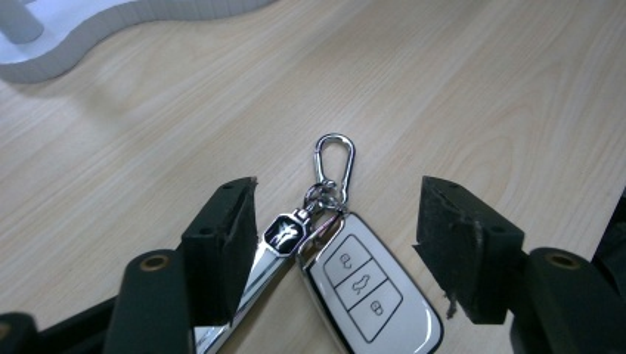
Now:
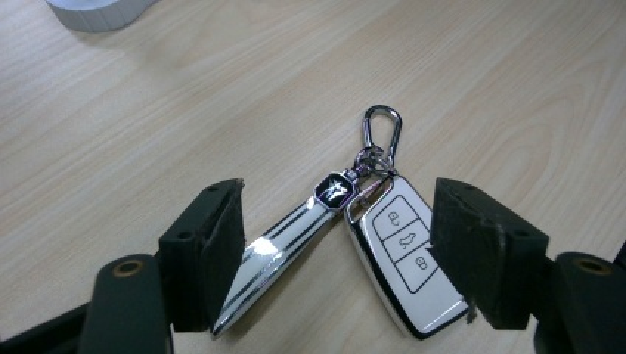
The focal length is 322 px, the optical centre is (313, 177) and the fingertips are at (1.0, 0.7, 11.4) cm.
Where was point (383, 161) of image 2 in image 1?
[334, 199]
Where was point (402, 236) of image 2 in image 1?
[355, 280]
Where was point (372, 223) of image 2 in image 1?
[323, 268]
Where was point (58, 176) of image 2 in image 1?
out of view
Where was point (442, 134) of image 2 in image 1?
[399, 158]
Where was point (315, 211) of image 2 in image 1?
[265, 259]
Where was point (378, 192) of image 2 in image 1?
[331, 230]
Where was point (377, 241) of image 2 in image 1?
[329, 287]
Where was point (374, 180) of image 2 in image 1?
[328, 217]
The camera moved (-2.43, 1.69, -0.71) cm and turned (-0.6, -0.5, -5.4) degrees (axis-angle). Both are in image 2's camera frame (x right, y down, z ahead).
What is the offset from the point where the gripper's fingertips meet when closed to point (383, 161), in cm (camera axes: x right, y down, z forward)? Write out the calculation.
In image 1: (334, 199)
Lens distortion: small
With the camera's turn undone = (334, 199) rotated by (0.6, 0.5, 5.4) degrees = (335, 198)
Disparity in x = 335 - 383 = -48 px
Pixels from centre = 335 - 313 = 22 px
Depth = (focal length * move right - pixels from centre * move ahead) / disparity = (322 * (-2.43) - 22 * (-0.71)) / (-48) = (-782.46 - (-15.62)) / (-48) = -766.84 / (-48) = 16.0 cm
Right of the camera = (x - centre x) * depth / focal length = (383 - 313) * 16.0 / 322 = 3.5 cm
Down from the camera = (y - centre y) * depth / focal length = (161 - 177) * 16.0 / 322 = -0.8 cm
From the fingertips = (right, down, depth) - fingertips = (3.5, -0.8, 16.0) - (1.0, 0.7, 11.4) = (2.5, -1.5, 4.6) cm
Would the fingertips close on that exact spot? no
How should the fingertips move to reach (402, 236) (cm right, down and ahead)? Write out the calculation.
In image 1: (355, 280)
Lens distortion: small
With the camera's turn undone = (355, 280) rotated by (0.6, 0.5, 5.4) degrees = (348, 280)
Disparity in x = 348 - 402 = -54 px
Pixels from centre = 348 - 313 = 35 px
Depth = (focal length * move right - pixels from centre * move ahead) / disparity = (322 * (-2.43) - 35 * (-0.71)) / (-54) = (-782.46 - (-24.85)) / (-54) = -757.61 / (-54) = 14.0 cm
Right of the camera = (x - centre x) * depth / focal length = (402 - 313) * 14.0 / 322 = 3.9 cm
Down from the camera = (y - centre y) * depth / focal length = (236 - 177) * 14.0 / 322 = 2.6 cm
From the fingertips = (right, down, depth) - fingertips = (3.9, 2.6, 14.0) - (1.0, 0.7, 11.4) = (2.9, 1.9, 2.6) cm
Would the fingertips close on that exact spot? no
